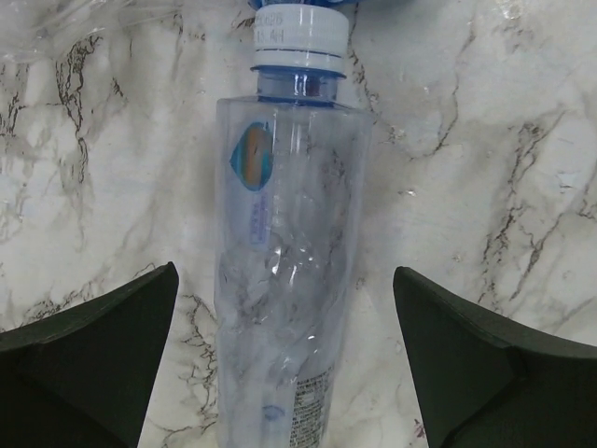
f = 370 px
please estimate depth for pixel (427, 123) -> Close to 158 millimeters.
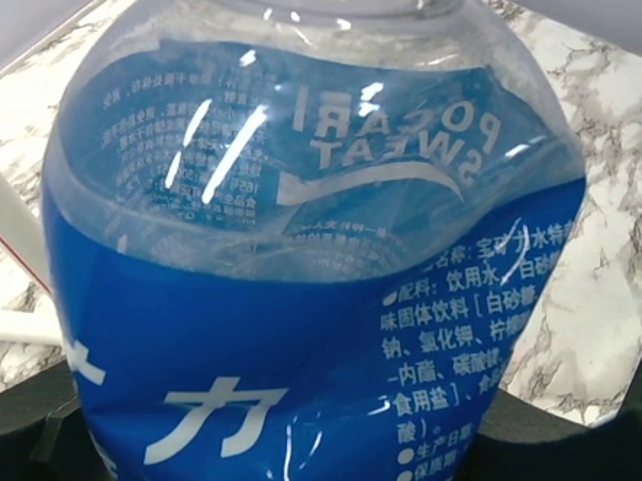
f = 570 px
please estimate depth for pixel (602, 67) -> Close to 671 millimeters.
